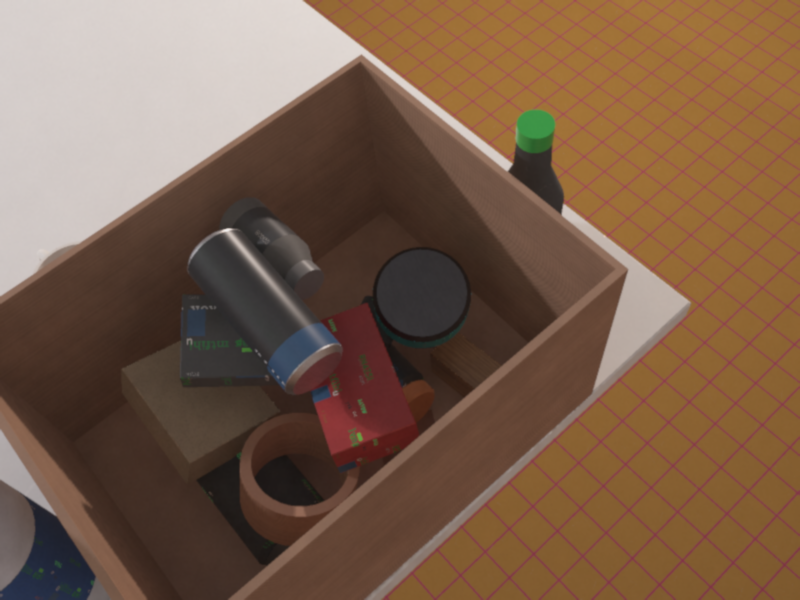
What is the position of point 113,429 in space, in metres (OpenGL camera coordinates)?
(-0.273, -0.123, -0.810)

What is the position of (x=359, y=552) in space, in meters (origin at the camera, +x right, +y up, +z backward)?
(-0.029, -0.182, -0.613)

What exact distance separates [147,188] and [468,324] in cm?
40.1

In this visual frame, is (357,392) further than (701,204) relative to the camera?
No

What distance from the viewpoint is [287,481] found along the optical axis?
70.2 cm

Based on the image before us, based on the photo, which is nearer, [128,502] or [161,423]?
[161,423]

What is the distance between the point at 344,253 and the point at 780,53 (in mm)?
1428

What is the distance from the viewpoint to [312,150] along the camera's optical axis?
2.499 feet

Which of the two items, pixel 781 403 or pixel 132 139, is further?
pixel 781 403

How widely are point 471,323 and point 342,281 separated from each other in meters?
0.141

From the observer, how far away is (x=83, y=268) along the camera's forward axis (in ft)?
2.180

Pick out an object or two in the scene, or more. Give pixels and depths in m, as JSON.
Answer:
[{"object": "bottle", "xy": [275, 244], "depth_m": 0.677}, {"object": "box", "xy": [193, 413], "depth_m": 0.684}]

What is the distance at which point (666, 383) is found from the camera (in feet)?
4.968

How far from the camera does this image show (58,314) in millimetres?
679

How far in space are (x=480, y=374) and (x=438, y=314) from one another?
8.1 cm

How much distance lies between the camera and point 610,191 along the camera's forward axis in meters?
1.732

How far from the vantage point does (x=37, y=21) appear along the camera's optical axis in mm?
1113

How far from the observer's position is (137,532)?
29.85 inches
